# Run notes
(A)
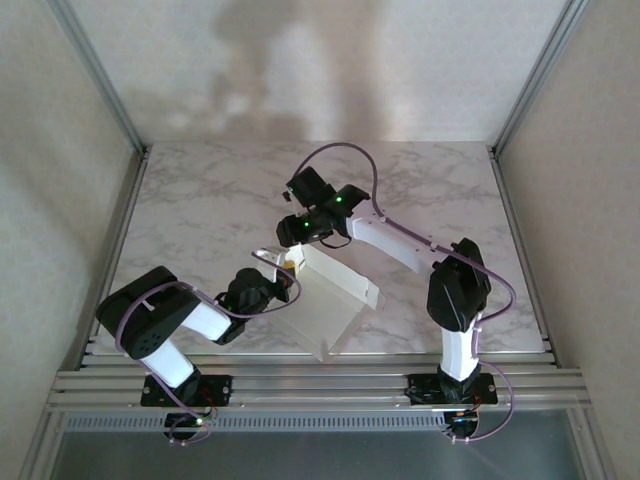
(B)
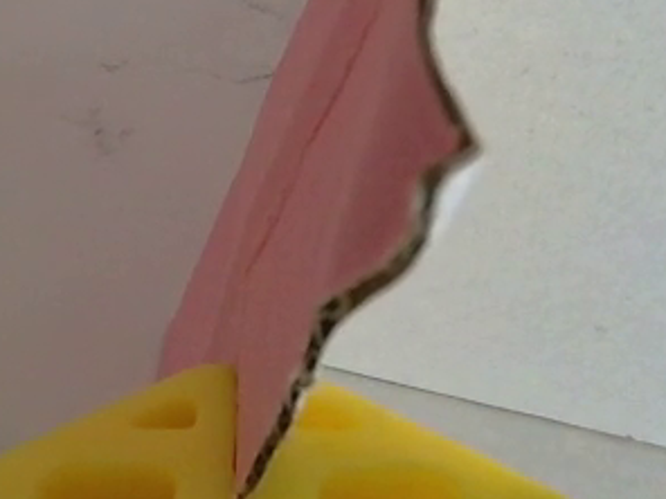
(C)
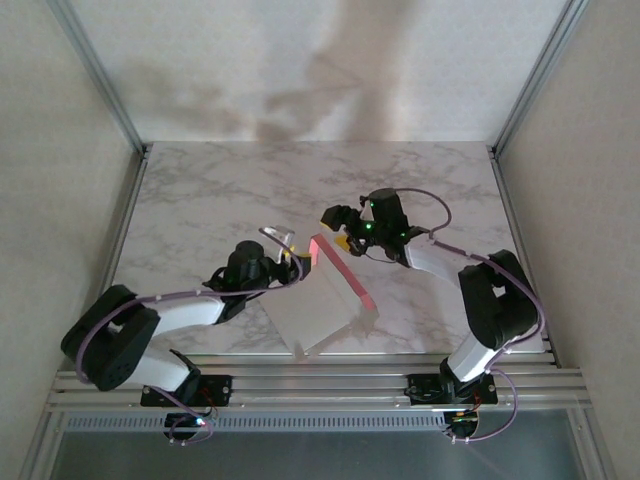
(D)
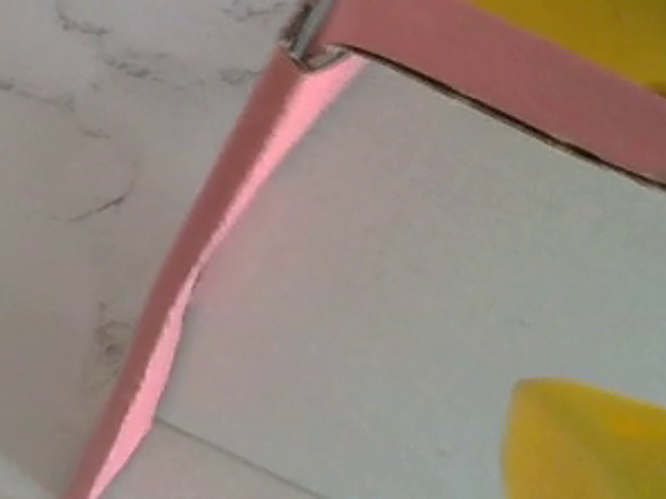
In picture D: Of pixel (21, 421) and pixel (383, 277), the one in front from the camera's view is pixel (383, 277).
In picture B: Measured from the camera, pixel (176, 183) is 18.2 cm away.
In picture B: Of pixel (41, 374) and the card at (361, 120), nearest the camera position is the card at (361, 120).
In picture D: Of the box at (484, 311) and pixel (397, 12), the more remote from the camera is the box at (484, 311).
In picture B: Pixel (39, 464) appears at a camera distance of 7.2 cm.
